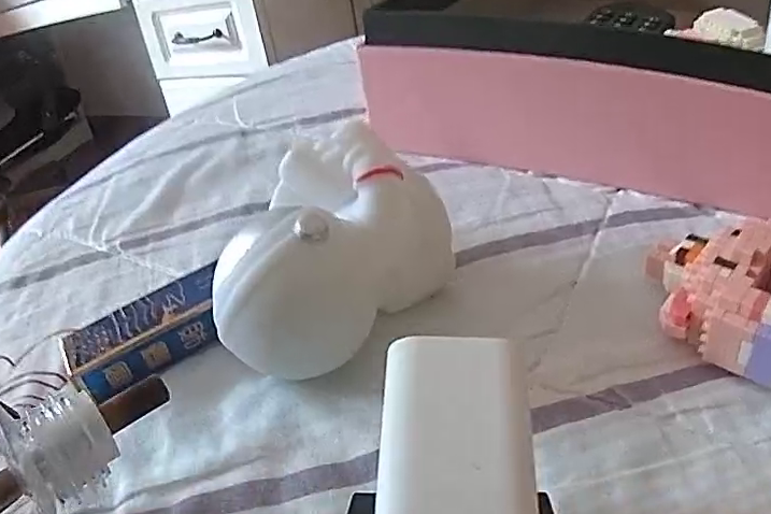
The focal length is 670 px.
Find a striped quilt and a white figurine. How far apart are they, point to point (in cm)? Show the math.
Striped quilt: pixel (672, 429), depth ≈ 15.1 cm
White figurine: pixel (381, 205), depth ≈ 16.6 cm
Gap across the image ≈ 9.0 cm
Depth gap = 16.6 - 15.1 = 1.5 cm
Total distance = √(gap across the image² + depth gap²) = √(9.0² + 1.5²) = 9.1 cm
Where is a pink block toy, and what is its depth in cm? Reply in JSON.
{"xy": [768, 301], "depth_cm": 15.0}
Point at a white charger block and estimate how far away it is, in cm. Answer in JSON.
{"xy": [457, 494], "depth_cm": 8.8}
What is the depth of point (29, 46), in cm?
141.6
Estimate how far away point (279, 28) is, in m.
0.97
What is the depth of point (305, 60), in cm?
34.7
